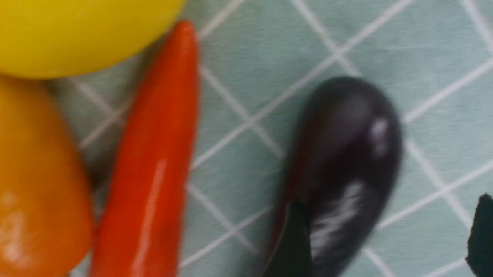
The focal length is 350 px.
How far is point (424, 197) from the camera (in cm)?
16.6
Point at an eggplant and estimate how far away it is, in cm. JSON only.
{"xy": [343, 164], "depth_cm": 12.6}
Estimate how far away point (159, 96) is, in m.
0.140
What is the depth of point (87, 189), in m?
0.149
